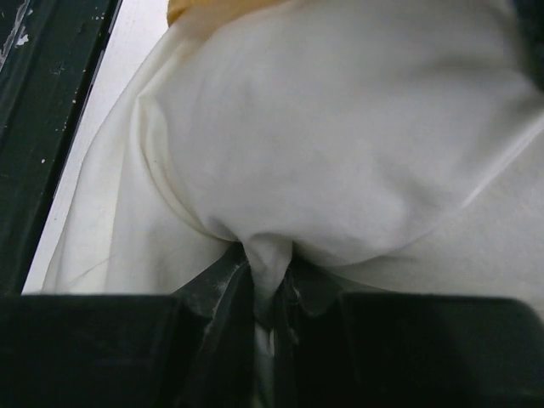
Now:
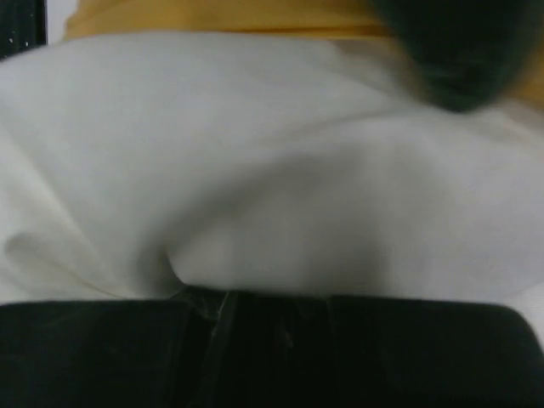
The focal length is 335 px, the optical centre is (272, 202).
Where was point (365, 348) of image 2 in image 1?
on the gripper
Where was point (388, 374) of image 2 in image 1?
on the gripper
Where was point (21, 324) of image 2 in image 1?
on the gripper
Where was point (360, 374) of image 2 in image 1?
on the gripper
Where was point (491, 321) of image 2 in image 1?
on the gripper
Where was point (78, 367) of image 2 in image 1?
on the gripper
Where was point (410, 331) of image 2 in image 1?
on the gripper
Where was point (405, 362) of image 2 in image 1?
on the gripper
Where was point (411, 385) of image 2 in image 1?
on the gripper
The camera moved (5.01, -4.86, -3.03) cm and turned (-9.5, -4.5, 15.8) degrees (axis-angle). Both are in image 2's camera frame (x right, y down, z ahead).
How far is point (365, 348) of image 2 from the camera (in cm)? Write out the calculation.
In image 1: it moves with the camera, so can't triangulate
Depth by eye: about 3.2 cm
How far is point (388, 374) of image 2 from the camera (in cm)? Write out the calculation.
In image 1: it moves with the camera, so can't triangulate
Depth by eye: about 3.0 cm
